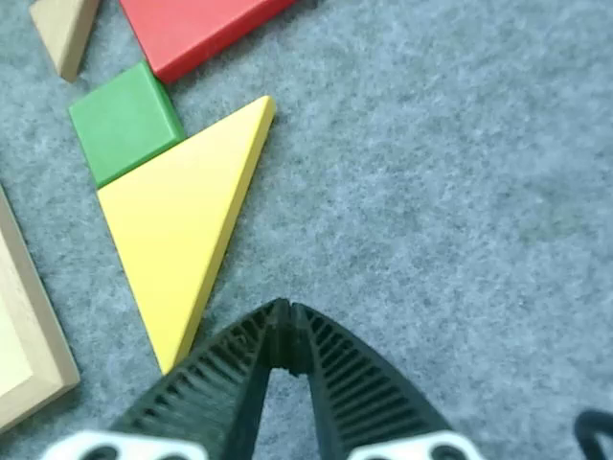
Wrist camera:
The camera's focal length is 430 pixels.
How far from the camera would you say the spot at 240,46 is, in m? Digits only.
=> 0.153
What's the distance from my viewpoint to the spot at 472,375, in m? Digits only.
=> 0.123
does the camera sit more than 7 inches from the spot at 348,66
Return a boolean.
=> false
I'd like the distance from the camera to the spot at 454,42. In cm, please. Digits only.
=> 13.6
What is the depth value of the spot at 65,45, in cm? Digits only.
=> 15.8
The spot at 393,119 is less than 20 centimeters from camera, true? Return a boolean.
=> true
